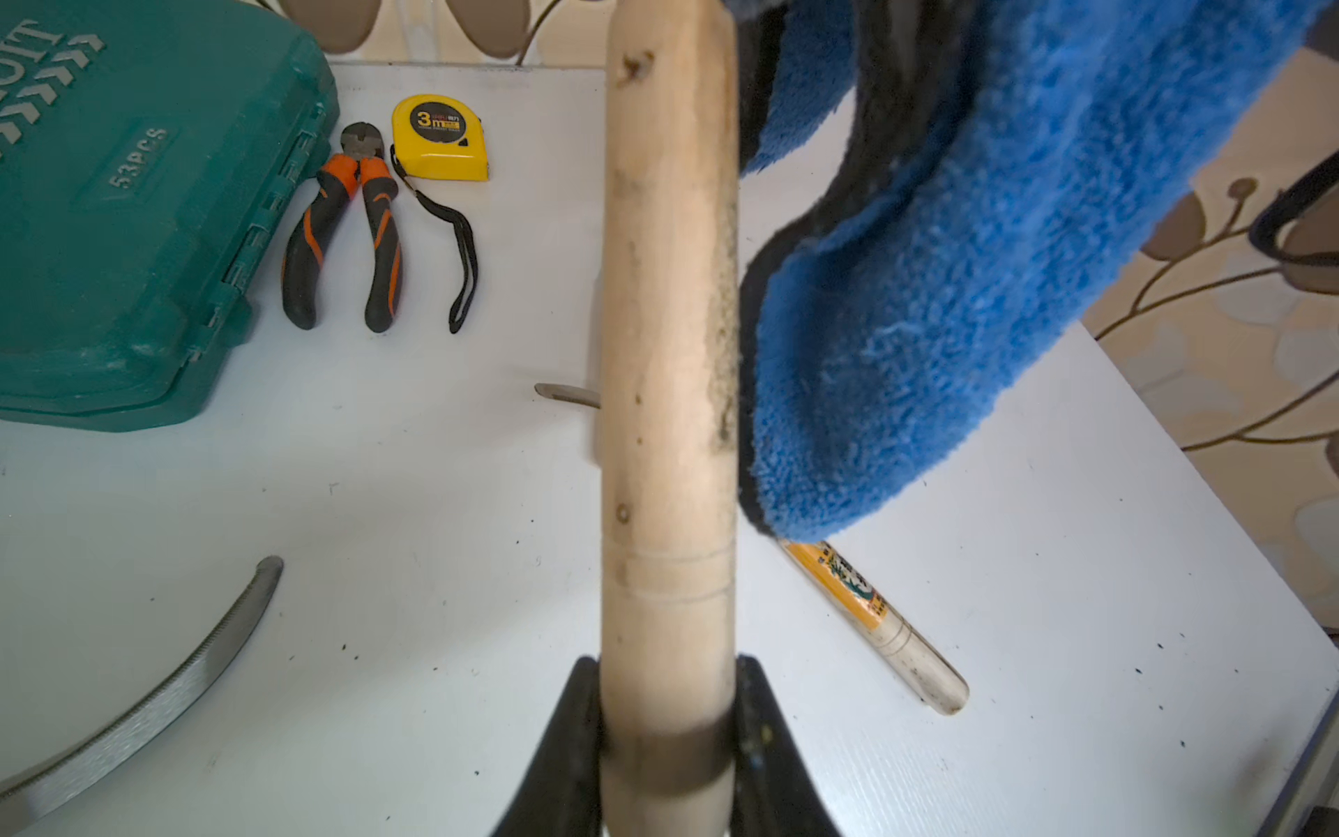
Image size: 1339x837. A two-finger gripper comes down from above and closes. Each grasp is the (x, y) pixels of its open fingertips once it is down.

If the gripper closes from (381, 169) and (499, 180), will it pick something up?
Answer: Yes

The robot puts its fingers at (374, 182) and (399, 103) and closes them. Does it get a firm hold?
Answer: No

